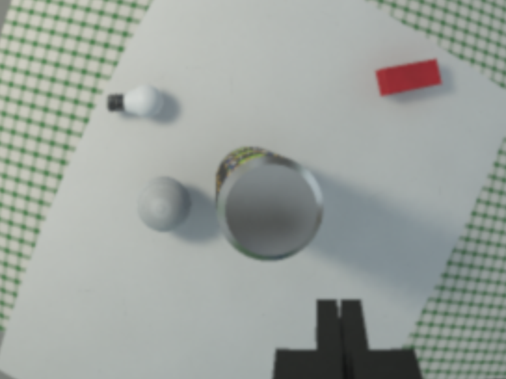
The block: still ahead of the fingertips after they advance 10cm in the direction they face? yes
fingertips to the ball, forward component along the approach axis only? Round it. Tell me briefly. Roughly 15cm ahead of the tips.
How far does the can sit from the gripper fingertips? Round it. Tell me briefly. I estimate 9cm.
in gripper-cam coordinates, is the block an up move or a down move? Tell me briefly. The answer is up.
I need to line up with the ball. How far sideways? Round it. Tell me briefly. About 11cm to the left.
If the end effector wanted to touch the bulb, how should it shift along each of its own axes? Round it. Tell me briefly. 13cm to the left, 4cm up and 18cm forward from the fingertips.
